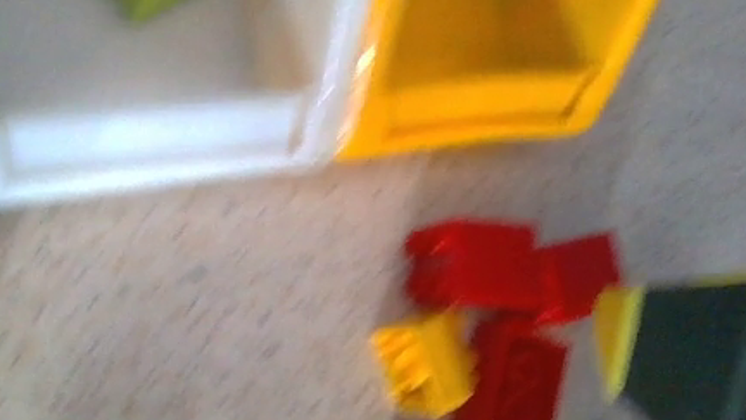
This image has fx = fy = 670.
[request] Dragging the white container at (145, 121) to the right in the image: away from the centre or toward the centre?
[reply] Toward the centre.
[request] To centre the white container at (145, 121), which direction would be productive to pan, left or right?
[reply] Left.
